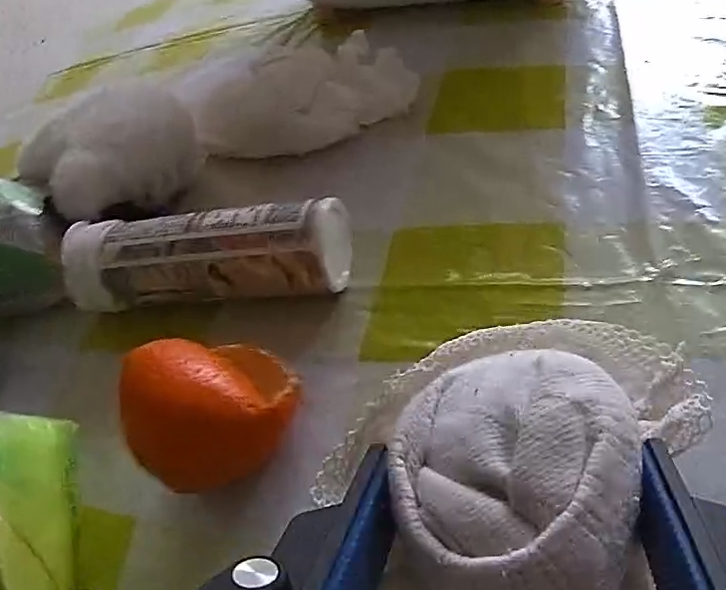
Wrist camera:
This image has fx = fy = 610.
Comparing how far the point at x=321, y=153 and the point at x=489, y=272 are from the camera, the farther is the point at x=321, y=153.
Along the viewing axis, the point at x=72, y=292 lies beyond the point at x=269, y=427 by 57mm.
The point at x=489, y=272 and the point at x=706, y=481 sit about 89mm from each other.
